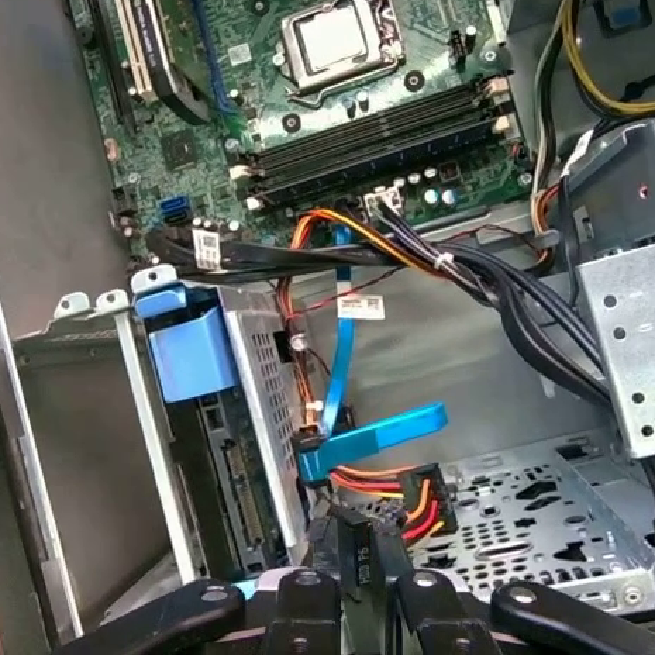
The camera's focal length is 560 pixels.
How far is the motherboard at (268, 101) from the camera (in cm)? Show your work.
True size ~ 24.7 cm
Edge pixels: (98, 120), (503, 75)
Apparent size = sqrt((503 - 98)**2 + (120 - 75)**2) = 407 px
Distance from the camera = focal length * true size / apparent size = 560 * 24.7 / 407 = 34.0 cm
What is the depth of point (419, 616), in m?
0.10
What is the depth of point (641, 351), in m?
0.17
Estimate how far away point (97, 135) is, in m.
0.36
